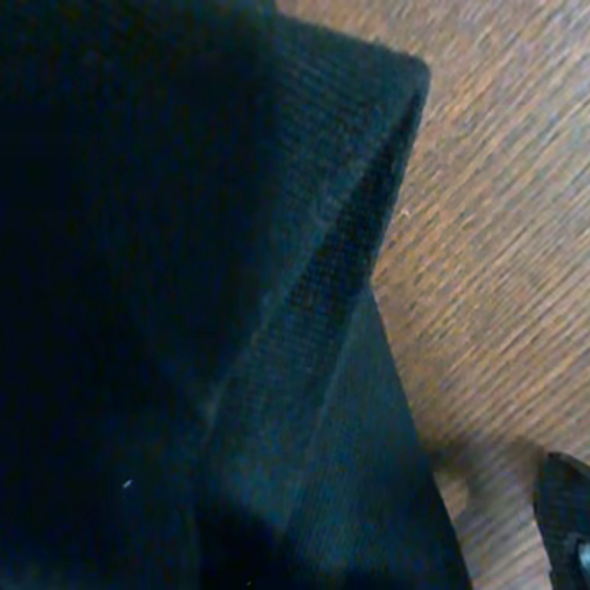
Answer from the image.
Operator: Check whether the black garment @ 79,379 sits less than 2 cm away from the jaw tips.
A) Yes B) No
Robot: B) No
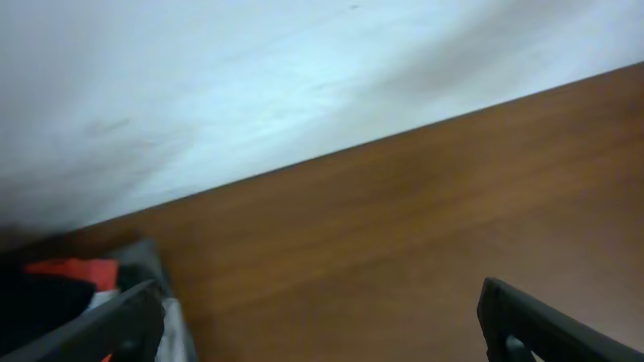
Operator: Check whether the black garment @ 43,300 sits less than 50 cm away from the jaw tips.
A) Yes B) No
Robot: A) Yes
